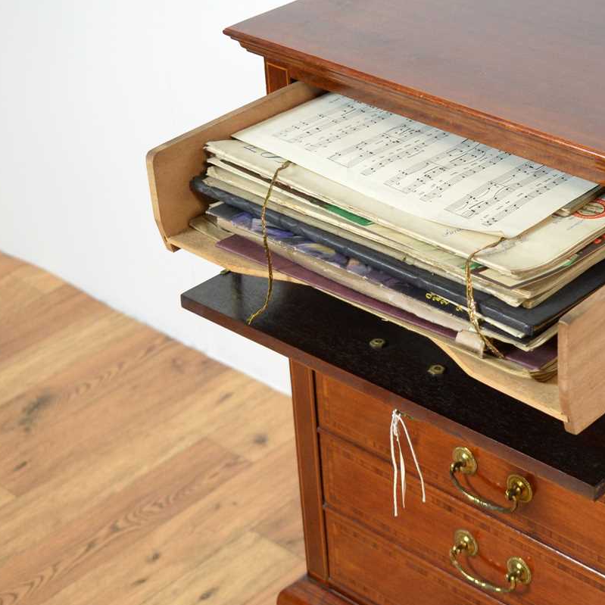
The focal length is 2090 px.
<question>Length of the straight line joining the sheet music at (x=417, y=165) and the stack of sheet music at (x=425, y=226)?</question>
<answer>Going straight from the sheet music at (x=417, y=165) to the stack of sheet music at (x=425, y=226) covers 0.3 ft.</answer>
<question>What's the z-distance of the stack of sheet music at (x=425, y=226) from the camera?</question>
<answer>The distance from the camera to the stack of sheet music at (x=425, y=226) is 5.1 ft.</answer>
